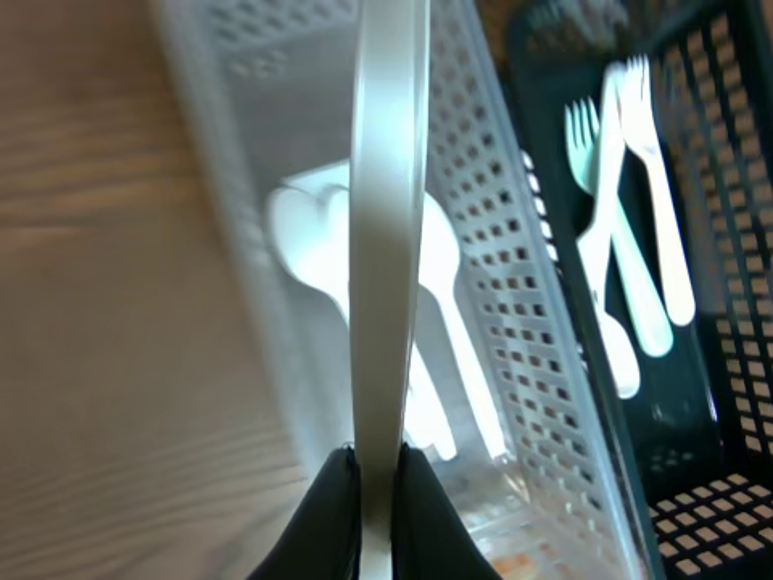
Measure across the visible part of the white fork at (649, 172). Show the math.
Actual size ≈ 15.8 cm
Endpoints: (629, 63), (679, 324)
Size in the image = √((679 − 629)² + (324 − 63)²) = 266 px
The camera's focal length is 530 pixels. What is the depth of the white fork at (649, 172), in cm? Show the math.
Distance = focal length × actual size ÷ size in the image = 530 × 15.8 ÷ 266 = 31.5 cm
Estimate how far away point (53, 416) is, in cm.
28.4
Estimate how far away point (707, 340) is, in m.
0.319
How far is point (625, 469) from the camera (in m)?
0.229
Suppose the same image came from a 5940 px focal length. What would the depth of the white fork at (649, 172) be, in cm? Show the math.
Distance = focal length × actual size ÷ size in the image = 5940 × 15.8 ÷ 266 = 352.8 cm
